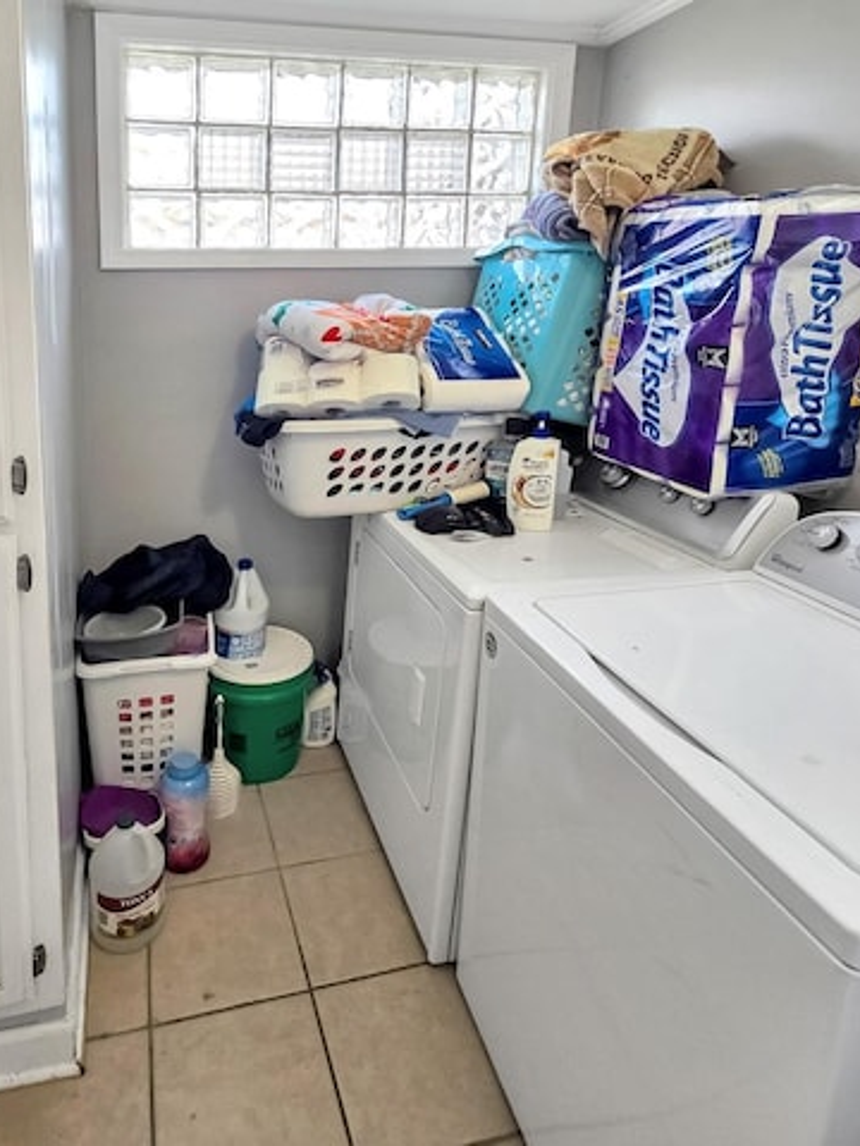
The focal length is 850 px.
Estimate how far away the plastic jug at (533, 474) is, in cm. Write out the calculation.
Opposite edges: (539, 417), (527, 532)
Actual span ≈ 26.7 cm
Apparent span = √((539 - 527)² + (532 - 417)²) = 116 px
Depth = focal length × actual span / apparent span = 850 × 26.7 / 116 = 195.6 cm
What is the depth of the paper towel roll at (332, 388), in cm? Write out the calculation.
Opposite edges: (335, 361), (335, 414)
Actual span ≈ 12.4 cm
Apparent span = 414 - 361 = 53 px
Depth = focal length × actual span / apparent span = 850 × 12.4 / 53 = 198.9 cm
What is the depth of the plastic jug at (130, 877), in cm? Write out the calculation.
Opposite edges: (126, 819), (126, 949)
Actual span ≈ 28.3 cm
Apparent span = 949 - 819 = 130 px
Depth = focal length × actual span / apparent span = 850 × 28.3 / 130 = 185.0 cm
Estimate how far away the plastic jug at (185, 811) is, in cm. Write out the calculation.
Opposite edges: (182, 750), (184, 874)
Actual span ≈ 30.2 cm
Apparent span = √((184 - 182)² + (874 - 750)²) = 124 px
Depth = focal length × actual span / apparent span = 850 × 30.2 / 124 = 207.0 cm
